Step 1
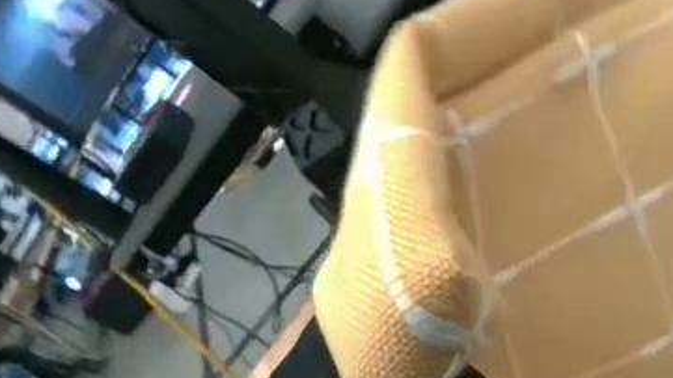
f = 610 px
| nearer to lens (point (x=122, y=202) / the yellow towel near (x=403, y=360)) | the yellow towel near (x=403, y=360) |
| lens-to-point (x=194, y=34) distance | 338 mm |
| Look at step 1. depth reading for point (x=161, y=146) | 788 mm |
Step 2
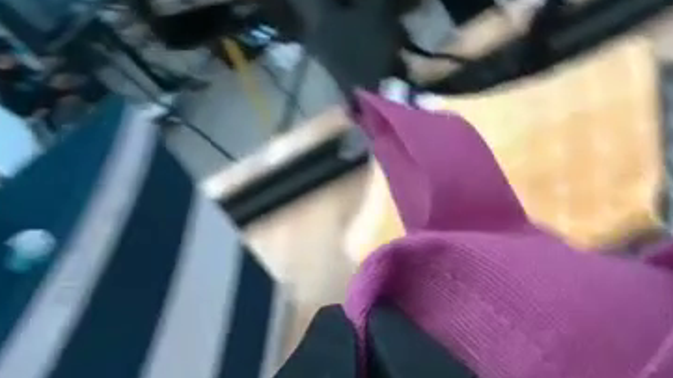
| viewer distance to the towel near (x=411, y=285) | 114 mm |
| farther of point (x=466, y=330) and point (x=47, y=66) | point (x=47, y=66) |
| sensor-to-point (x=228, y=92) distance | 3857 mm |
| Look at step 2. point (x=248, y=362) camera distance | 494 mm |
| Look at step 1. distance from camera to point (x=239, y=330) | 2558 mm |
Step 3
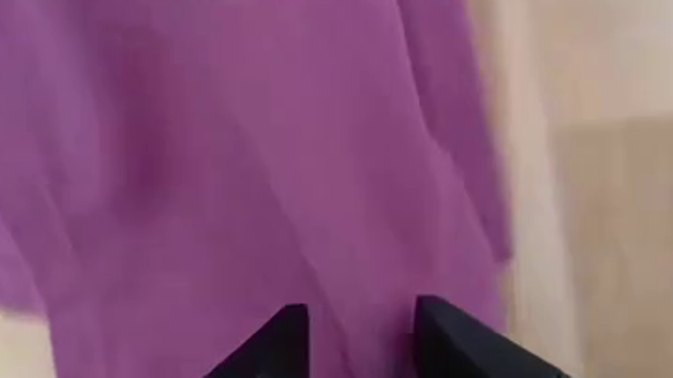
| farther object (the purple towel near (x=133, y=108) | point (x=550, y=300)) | the purple towel near (x=133, y=108) |
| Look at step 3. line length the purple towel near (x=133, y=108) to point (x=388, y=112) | 66 mm |
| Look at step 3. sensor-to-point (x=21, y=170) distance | 154 mm |
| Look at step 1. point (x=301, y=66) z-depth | 363 mm |
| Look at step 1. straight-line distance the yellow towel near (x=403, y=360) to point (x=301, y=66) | 308 mm |
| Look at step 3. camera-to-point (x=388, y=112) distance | 141 mm |
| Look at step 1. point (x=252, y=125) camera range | 766 mm |
